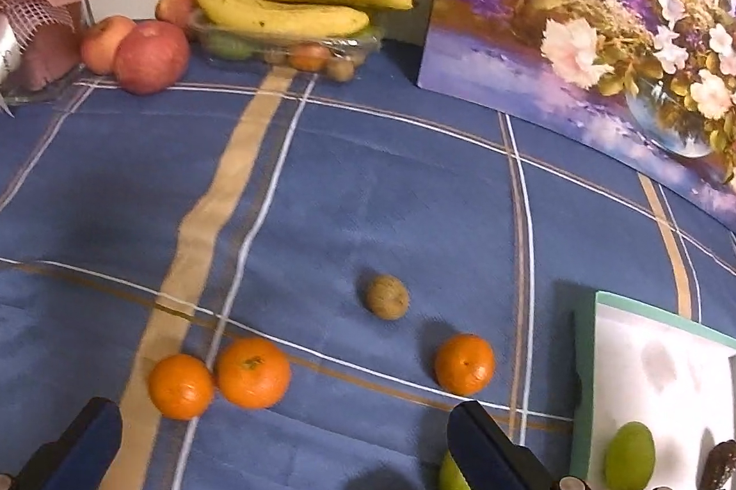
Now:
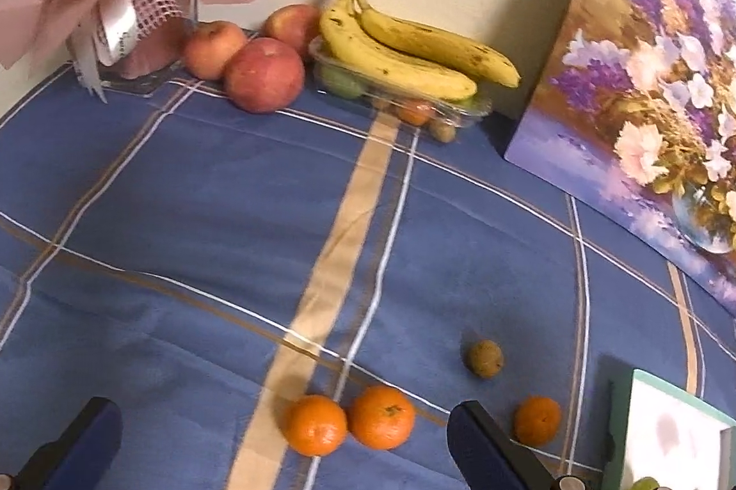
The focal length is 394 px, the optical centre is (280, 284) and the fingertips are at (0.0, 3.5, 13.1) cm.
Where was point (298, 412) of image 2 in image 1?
[156, 372]
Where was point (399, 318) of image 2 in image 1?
[279, 266]
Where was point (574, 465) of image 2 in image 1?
[530, 415]
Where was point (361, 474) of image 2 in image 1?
[243, 438]
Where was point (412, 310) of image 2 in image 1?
[295, 255]
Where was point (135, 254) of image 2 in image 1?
[32, 247]
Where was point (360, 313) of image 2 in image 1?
[232, 266]
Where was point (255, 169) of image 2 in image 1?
[140, 146]
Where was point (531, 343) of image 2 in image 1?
[449, 273]
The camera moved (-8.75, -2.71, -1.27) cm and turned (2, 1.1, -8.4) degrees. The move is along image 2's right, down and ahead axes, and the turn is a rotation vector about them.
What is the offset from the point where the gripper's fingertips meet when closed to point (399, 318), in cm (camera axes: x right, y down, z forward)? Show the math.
Same point in image 1: (279, 266)
Lens distortion: small
Corrected for the turn = (279, 266) rotated by (-2, -1.1, 8.4) degrees = (273, 279)
Parallax in x = 273 - 399 = -126 px
Pixels from centre = 273 - 280 = -7 px
Depth = (focal length * move right - pixels from centre * move ahead) / parallax = (394 * (-8.75) - (-7) * (-1.27)) / (-126) = (-3447.5 - 8.89) / (-126) = -3456.39 / (-126) = 27.4 cm
Right of the camera: about 8.7 cm
Down from the camera: about 2.5 cm
Offset = (right, down, depth) - fingertips = (8.7, 2.5, 27.4) - (0.0, 3.5, 13.1) = (8.7, -1.0, 14.3) cm
Between the fingers? no
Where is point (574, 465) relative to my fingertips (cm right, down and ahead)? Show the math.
Same point in image 1: (530, 415)
Lens distortion: too large to triangulate
Depth by eye: about 21.8 cm
Right of the camera: about 22.9 cm
Down from the camera: about 14.1 cm
Offset = (right, down, depth) - fingertips = (22.9, 14.1, 21.8) - (0.0, 3.5, 13.1) = (22.9, 10.6, 8.7) cm
Between the fingers? no
